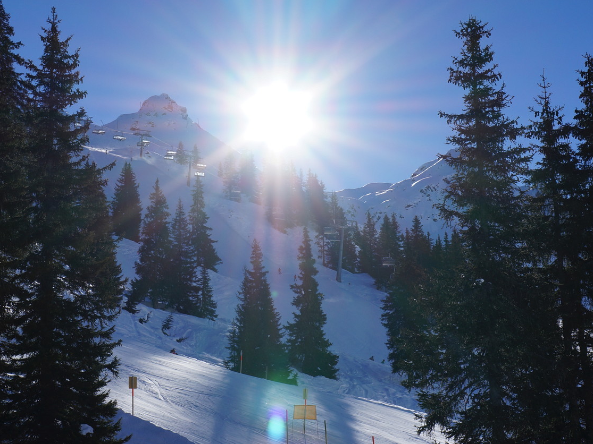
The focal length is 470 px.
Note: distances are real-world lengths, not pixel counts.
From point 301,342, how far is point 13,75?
3057 centimetres

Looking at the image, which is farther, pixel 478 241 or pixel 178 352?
pixel 178 352

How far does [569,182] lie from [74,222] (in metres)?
14.2

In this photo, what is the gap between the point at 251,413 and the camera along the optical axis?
22.3 m

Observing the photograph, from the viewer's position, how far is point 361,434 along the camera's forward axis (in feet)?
72.4

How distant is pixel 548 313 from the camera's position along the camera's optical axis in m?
12.5

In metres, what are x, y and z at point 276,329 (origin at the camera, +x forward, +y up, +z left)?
(41.55, -9.60, 1.79)

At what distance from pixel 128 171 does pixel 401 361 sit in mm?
73380

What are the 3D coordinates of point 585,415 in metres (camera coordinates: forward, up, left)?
(11.97, -4.92, -7.28)

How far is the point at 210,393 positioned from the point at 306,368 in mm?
18619

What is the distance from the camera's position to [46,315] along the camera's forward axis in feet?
43.6

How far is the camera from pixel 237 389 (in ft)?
86.7

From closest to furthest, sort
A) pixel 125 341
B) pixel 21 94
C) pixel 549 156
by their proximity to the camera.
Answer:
1. pixel 549 156
2. pixel 21 94
3. pixel 125 341

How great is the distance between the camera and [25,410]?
40.9 feet

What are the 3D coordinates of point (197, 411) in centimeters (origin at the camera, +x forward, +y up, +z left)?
(2108, -873, 458)

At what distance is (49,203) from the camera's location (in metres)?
14.4

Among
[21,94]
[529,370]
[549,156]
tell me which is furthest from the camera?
[21,94]

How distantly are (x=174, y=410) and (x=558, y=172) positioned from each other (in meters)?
17.6

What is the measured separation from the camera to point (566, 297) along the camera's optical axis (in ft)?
41.7

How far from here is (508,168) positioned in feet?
42.3

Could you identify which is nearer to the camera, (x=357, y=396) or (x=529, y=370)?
(x=529, y=370)

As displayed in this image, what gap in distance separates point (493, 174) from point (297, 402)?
17362 mm

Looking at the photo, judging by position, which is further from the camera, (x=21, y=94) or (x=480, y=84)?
(x=21, y=94)
